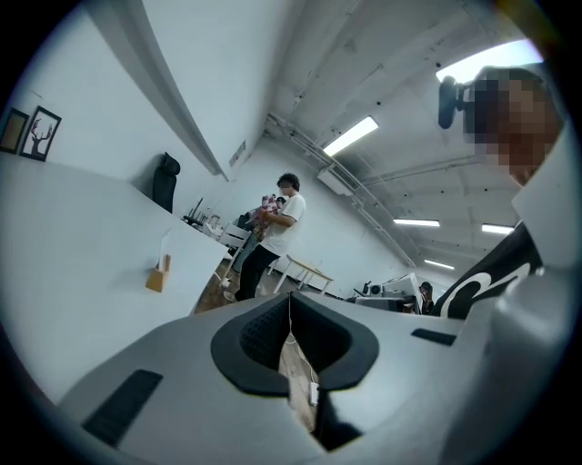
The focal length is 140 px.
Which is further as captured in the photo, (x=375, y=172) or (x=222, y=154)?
(x=375, y=172)

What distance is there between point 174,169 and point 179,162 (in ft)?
0.723

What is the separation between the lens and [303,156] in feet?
10.702

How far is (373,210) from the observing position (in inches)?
150.70

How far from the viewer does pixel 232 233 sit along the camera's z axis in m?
1.416

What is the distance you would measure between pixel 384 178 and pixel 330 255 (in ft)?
8.024

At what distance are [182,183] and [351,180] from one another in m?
3.260

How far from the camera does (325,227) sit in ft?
12.083

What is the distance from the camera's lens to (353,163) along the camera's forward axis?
2.876 metres

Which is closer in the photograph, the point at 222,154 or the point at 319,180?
the point at 222,154

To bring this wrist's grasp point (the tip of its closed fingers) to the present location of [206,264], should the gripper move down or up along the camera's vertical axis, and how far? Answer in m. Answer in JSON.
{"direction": "down", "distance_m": 0.095}

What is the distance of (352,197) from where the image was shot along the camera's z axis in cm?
338.4

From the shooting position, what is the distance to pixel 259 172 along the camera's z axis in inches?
119.49

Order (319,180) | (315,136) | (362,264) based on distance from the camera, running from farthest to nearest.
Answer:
(362,264) > (319,180) > (315,136)

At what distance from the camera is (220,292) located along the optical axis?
148.0cm

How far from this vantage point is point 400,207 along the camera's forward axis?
11.043 feet

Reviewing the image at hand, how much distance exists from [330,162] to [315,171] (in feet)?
1.883

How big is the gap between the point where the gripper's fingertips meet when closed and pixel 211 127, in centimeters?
166.3

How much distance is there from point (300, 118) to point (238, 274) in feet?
10.329

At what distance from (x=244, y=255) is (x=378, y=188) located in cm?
365.5

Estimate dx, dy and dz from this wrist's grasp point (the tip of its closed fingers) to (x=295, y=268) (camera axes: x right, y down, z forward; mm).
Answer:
(138, 946, 3410)

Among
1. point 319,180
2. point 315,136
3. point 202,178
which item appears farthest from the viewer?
point 319,180

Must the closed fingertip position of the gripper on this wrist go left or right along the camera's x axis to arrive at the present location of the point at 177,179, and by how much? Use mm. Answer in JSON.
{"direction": "left", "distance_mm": 1290}

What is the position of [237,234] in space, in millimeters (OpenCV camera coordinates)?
(-576, 48, 1472)

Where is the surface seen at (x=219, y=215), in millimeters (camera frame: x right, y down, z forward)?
(-1583, -335, 2905)

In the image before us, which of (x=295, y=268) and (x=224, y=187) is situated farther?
(x=295, y=268)

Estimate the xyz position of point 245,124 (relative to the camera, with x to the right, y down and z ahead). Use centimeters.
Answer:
(-66.8, -159.5, 171.4)
